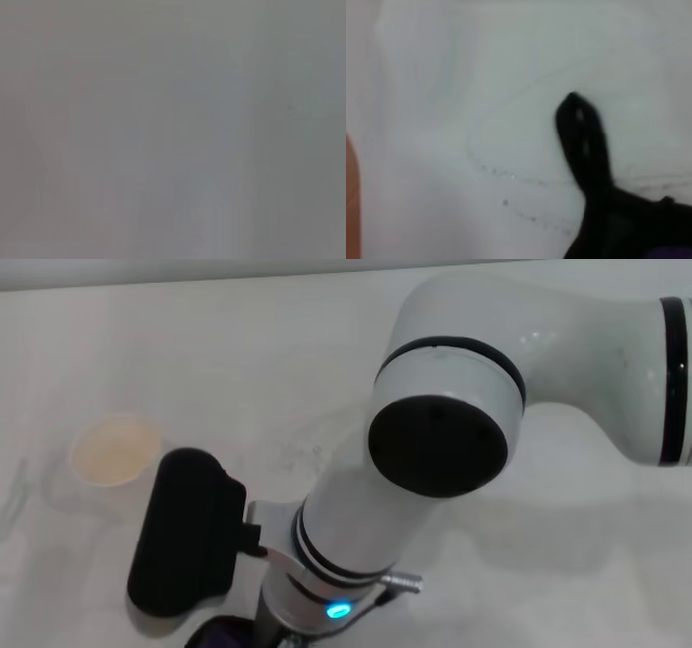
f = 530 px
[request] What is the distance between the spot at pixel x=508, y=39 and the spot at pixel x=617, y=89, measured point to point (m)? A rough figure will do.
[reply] 0.06
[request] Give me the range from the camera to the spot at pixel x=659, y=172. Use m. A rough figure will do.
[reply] 0.22
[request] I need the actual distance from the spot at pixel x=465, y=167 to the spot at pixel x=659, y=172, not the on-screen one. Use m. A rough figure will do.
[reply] 0.08
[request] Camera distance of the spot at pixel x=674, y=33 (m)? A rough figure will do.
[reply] 0.24
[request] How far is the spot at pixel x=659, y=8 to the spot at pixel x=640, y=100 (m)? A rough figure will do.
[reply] 0.05
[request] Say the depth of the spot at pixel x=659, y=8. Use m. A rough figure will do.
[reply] 0.24
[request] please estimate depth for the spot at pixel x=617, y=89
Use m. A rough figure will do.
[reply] 0.24
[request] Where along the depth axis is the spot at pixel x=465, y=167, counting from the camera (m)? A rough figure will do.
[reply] 0.23
